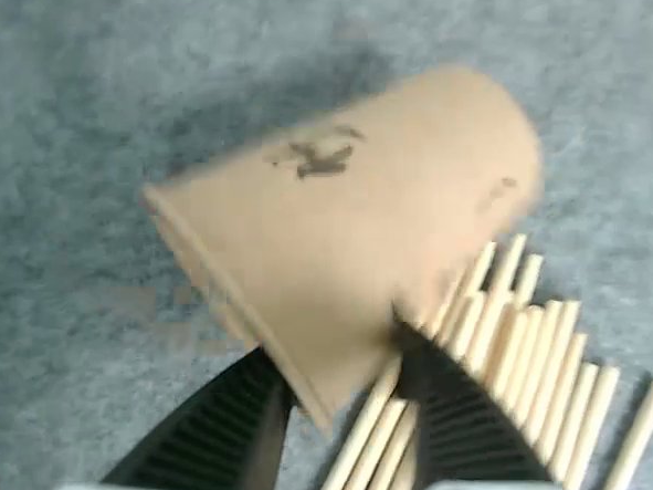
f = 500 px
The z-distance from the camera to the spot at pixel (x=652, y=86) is 0.206 m.
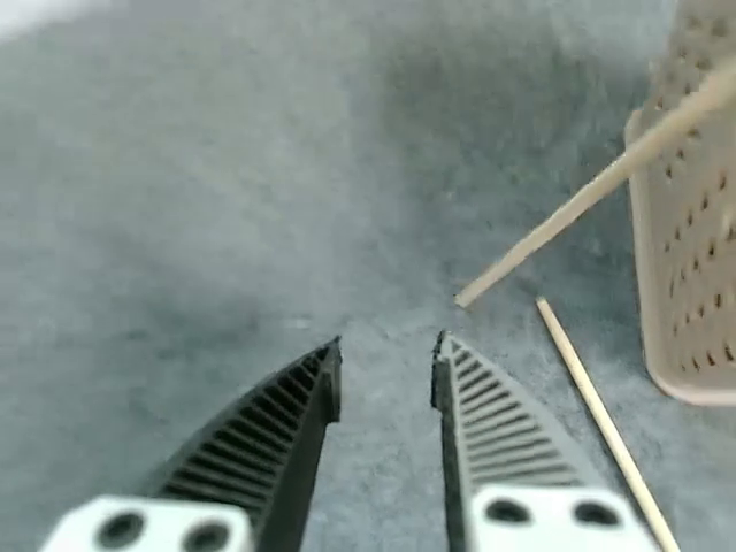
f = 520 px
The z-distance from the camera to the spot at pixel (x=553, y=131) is 0.258 m.
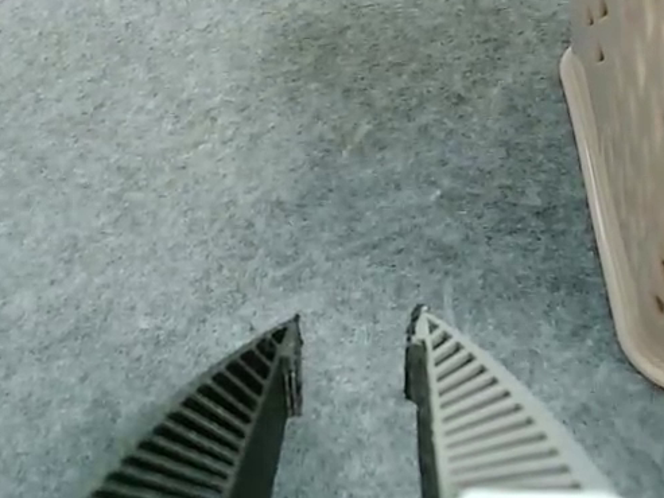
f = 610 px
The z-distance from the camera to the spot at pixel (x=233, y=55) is 0.292 m.
